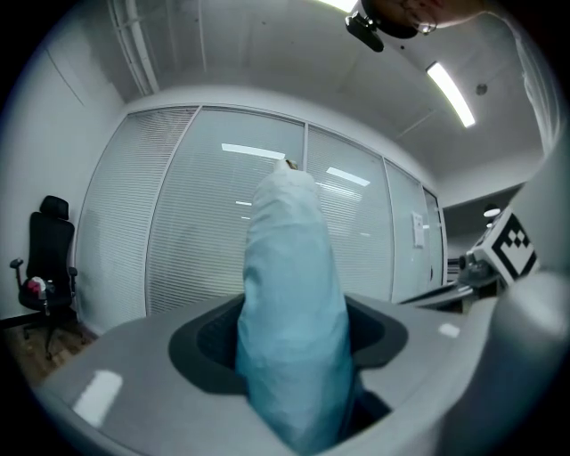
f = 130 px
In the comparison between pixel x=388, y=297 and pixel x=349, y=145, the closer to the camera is pixel x=388, y=297.
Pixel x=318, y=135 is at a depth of 118.9 centimetres.
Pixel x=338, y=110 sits 137.5 centimetres from the camera.
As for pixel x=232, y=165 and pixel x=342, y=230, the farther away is pixel x=342, y=230.
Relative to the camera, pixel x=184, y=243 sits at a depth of 75.1 centimetres.
